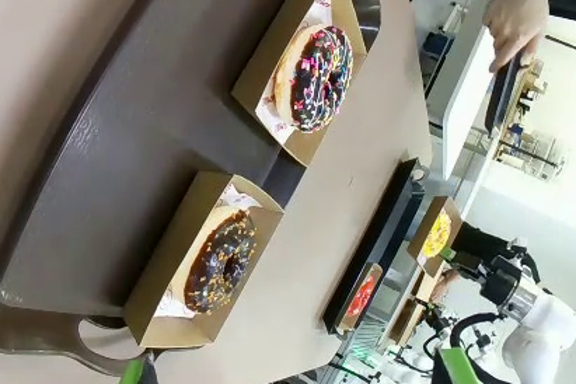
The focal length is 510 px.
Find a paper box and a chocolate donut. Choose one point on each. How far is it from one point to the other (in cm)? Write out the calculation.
Paper box: at (175, 331), depth ~ 40.7 cm
Chocolate donut: at (222, 261), depth ~ 40.4 cm
Gap across the image ~ 7.4 cm
Depth gap = 40.7 - 40.4 = 0.3 cm
Total distance = sqrt(gap across the image**2 + depth gap**2) = sqrt(7.4**2 + 0.3**2) = 7.4 cm
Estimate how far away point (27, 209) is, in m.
0.24
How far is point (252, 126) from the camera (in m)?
0.42
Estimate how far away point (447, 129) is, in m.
1.60
